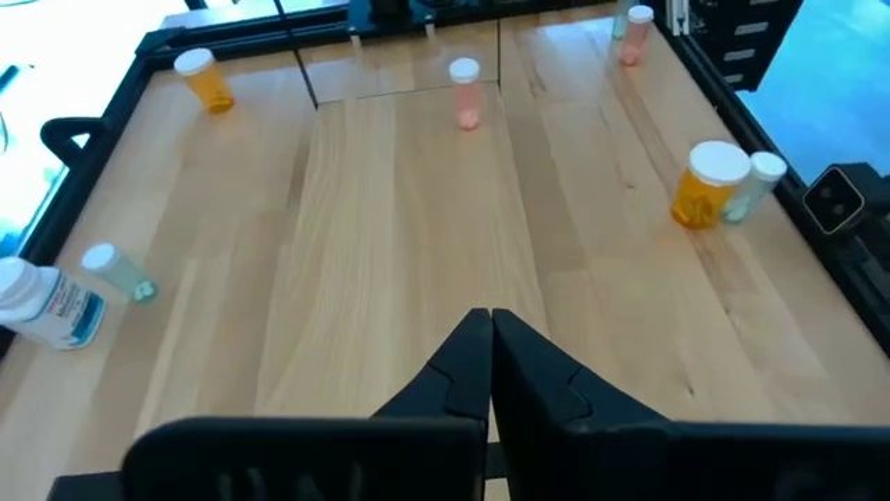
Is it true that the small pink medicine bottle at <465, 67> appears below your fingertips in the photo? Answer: no
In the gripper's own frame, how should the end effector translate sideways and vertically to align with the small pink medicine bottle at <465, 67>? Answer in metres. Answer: 0.003 right; 0.076 up
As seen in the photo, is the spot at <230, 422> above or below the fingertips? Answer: below
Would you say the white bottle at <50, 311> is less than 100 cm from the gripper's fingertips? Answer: yes
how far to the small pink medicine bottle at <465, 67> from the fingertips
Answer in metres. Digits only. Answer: 0.342
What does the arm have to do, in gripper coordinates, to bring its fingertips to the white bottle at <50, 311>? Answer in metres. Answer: 0.335 left; 0.111 down; 0.227 forward
